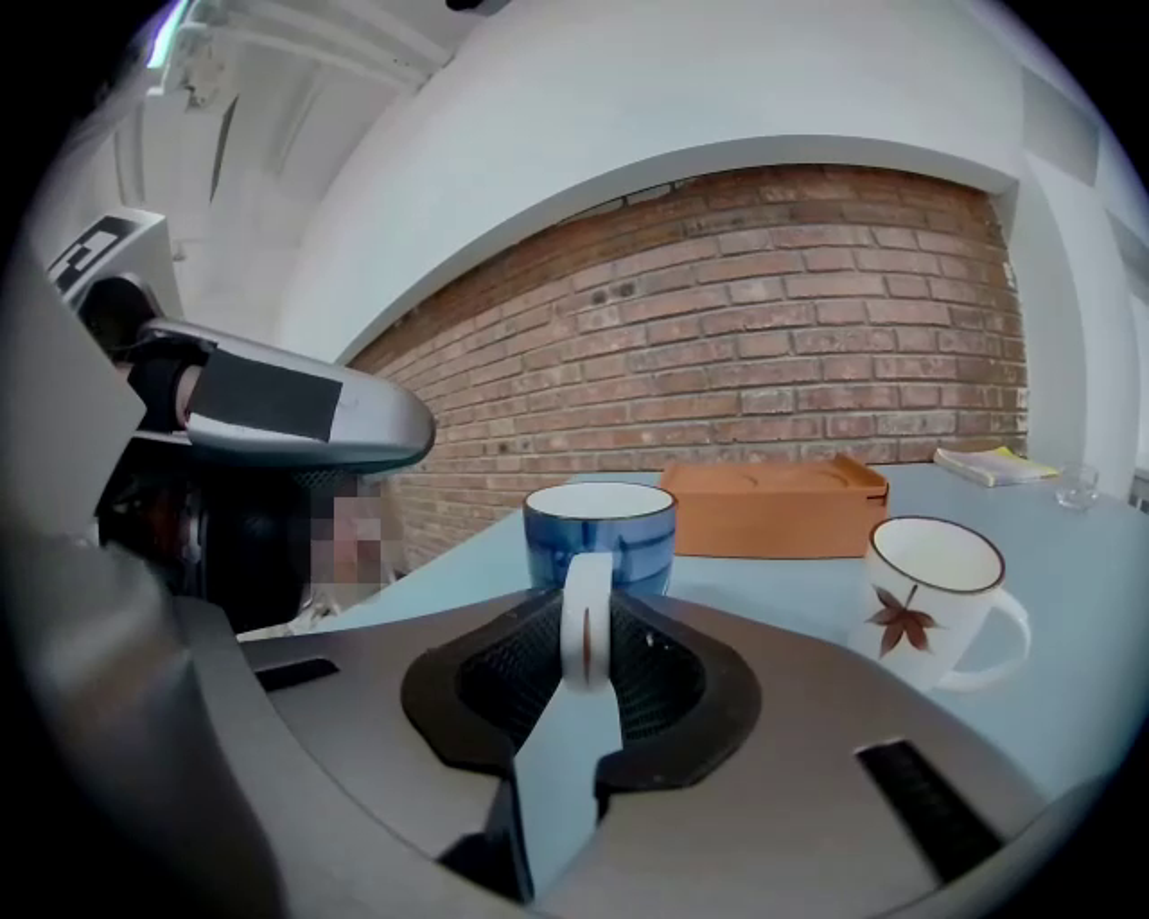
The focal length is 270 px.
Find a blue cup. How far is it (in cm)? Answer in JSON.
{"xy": [561, 521], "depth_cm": 11.3}
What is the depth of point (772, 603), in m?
0.184
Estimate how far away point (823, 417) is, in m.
0.444
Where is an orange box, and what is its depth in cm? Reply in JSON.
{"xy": [756, 508], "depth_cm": 23.5}
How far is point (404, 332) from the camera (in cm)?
97.0
